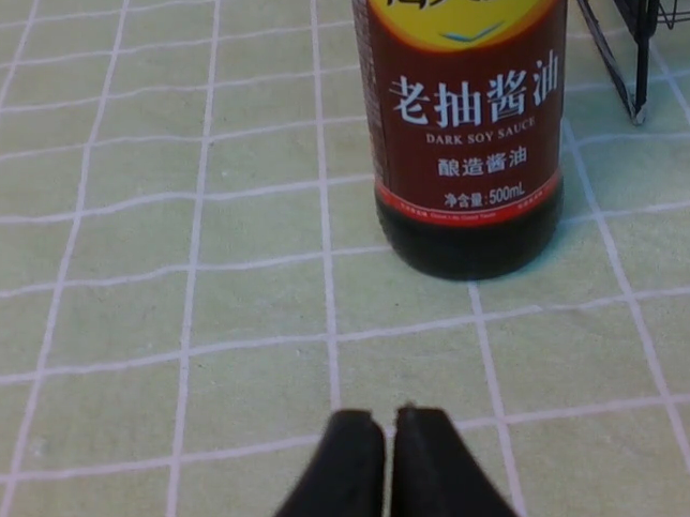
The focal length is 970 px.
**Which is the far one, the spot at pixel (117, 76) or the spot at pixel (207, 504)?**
the spot at pixel (117, 76)

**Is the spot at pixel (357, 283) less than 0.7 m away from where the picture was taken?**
yes

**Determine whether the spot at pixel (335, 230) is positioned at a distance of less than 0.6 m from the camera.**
yes

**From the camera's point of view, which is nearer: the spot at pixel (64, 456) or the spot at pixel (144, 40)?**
the spot at pixel (64, 456)

